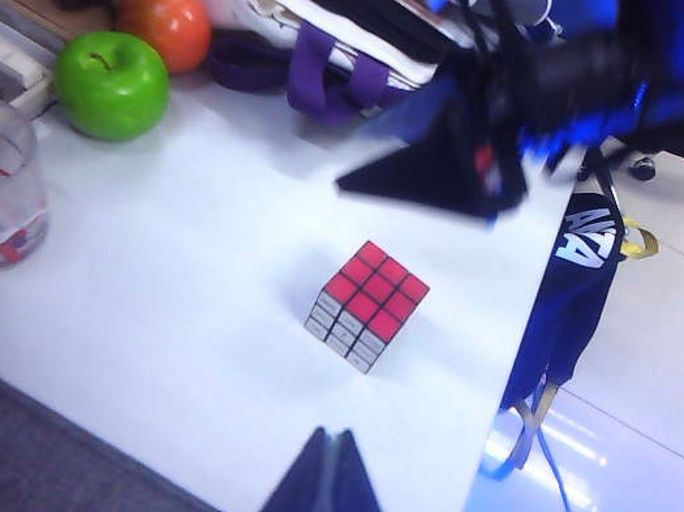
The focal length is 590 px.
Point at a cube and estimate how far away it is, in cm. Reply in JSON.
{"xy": [369, 300], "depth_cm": 39.3}
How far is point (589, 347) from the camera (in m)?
1.412
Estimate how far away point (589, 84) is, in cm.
28.5
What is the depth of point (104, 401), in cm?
36.3
